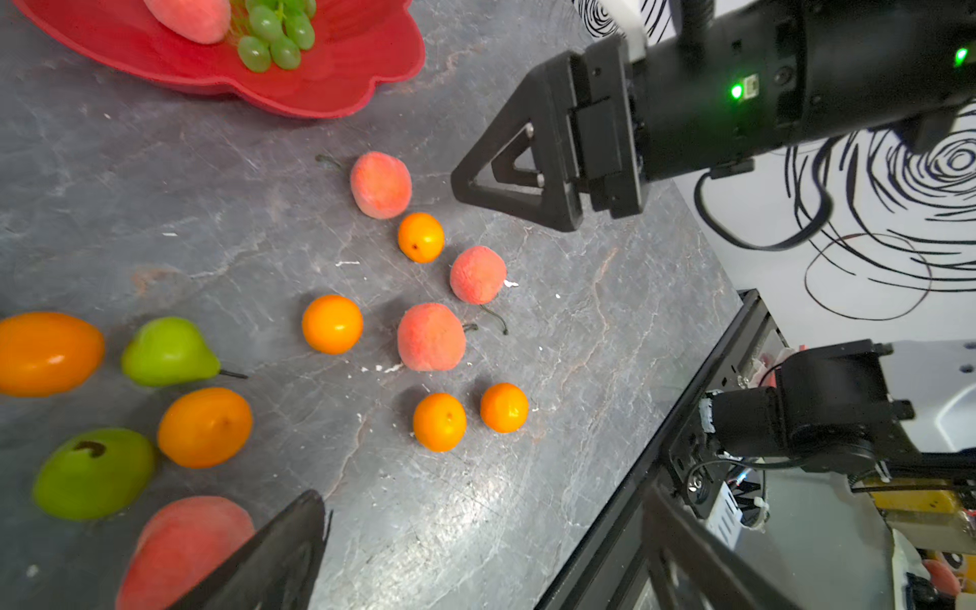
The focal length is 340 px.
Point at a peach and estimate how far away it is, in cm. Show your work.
Position in the image: (432, 341)
Endpoints: (397, 338), (465, 335)
Size in the image = sqrt((465 - 397)^2 + (338 - 335)^2) = 68 px
Physical size: about 4.2 cm
Depth = focal length * physical size / size in the image = 340 * 4.2 / 68 = 21.0 cm
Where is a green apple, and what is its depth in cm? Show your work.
Position in the image: (96, 473)
Endpoints: (80, 434), (107, 515)
Size in the image = sqrt((107 - 80)^2 + (515 - 434)^2) = 85 px
Physical size: about 3.1 cm
Depth = focal length * physical size / size in the image = 340 * 3.1 / 85 = 12.4 cm
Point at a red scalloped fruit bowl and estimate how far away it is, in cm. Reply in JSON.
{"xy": [367, 49], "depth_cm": 27.5}
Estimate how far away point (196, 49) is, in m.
0.223
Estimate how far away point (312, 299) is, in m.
0.214
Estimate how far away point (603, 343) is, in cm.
34.0
